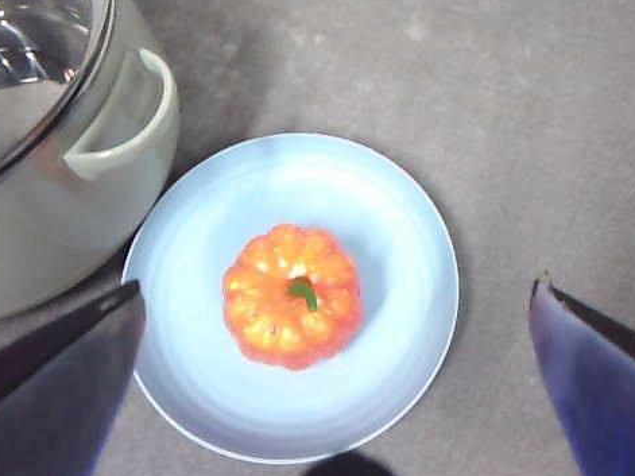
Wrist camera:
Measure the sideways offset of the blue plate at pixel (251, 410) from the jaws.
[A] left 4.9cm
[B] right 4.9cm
A
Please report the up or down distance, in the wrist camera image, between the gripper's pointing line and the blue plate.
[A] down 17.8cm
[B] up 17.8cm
A
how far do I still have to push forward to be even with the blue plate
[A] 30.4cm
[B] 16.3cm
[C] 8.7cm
B
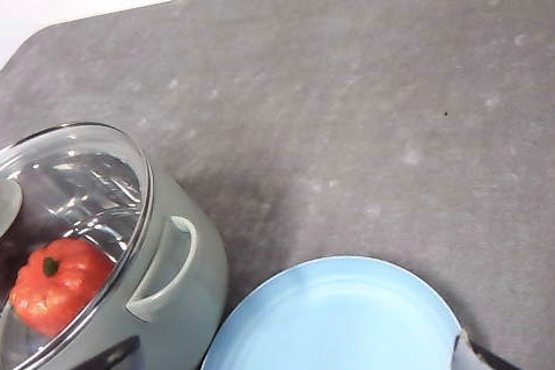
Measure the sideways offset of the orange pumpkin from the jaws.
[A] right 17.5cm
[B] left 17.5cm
B
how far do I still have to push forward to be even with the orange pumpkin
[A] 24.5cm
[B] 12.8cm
A
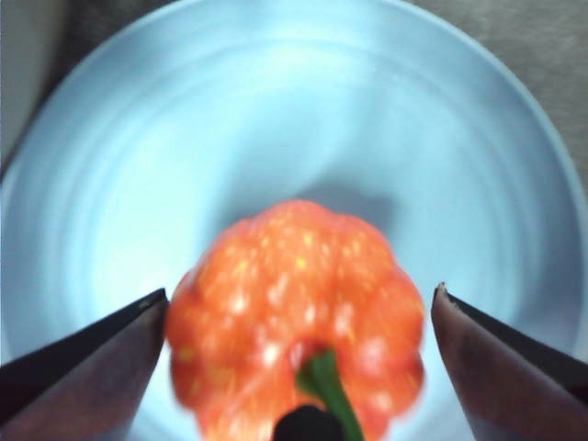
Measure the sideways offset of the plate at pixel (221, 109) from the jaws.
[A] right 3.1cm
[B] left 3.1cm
B
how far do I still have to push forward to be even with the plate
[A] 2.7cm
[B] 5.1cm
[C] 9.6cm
B
